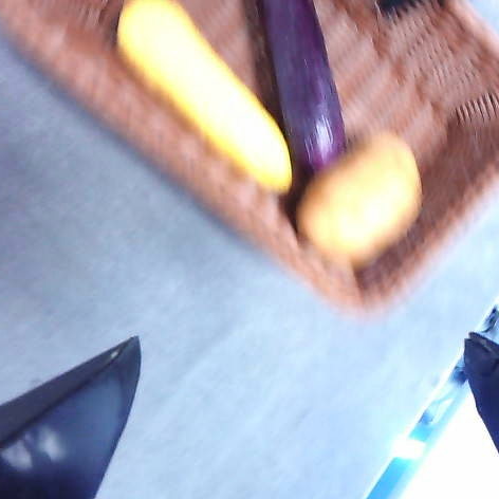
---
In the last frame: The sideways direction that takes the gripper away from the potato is left.
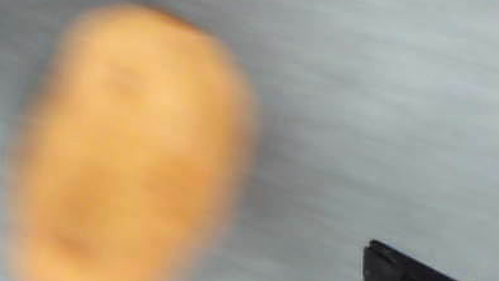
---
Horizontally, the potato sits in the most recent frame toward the left.
